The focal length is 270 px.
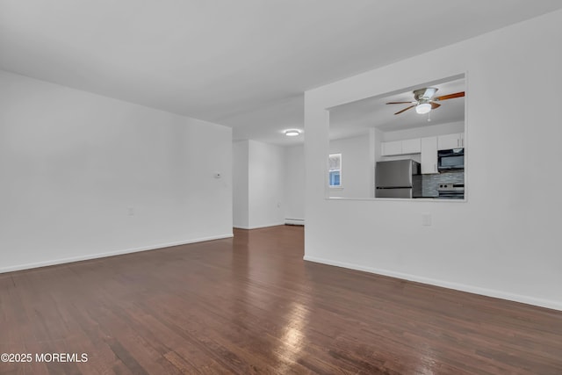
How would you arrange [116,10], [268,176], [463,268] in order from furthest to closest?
[268,176] → [463,268] → [116,10]

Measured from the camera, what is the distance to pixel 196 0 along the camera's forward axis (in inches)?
87.9

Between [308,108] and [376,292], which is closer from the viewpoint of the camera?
[376,292]

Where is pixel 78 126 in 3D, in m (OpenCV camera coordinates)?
(-3.08, -0.92, 4.14)

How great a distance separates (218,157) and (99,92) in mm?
2542

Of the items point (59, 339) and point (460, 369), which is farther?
point (59, 339)

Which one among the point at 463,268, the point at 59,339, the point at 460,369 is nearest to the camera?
the point at 460,369

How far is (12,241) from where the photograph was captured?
3.53 metres

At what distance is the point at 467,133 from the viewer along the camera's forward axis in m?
2.80

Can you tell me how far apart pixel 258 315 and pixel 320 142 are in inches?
100

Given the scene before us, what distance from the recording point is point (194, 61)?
3.26 metres

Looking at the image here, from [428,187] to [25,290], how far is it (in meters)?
7.04

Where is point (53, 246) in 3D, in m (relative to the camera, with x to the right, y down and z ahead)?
(-3.23, 0.83, 3.85)

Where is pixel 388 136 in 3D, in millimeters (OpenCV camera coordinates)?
(2701, -1279, 6832)

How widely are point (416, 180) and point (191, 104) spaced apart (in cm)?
500

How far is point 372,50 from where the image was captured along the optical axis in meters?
2.99

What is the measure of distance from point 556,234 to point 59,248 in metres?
5.80

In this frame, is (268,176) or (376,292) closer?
(376,292)

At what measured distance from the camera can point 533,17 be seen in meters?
2.45

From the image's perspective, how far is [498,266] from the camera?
8.59 feet

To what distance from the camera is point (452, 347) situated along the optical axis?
70.3 inches

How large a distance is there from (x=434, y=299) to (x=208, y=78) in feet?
12.2

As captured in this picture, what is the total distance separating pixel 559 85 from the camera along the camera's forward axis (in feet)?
7.78
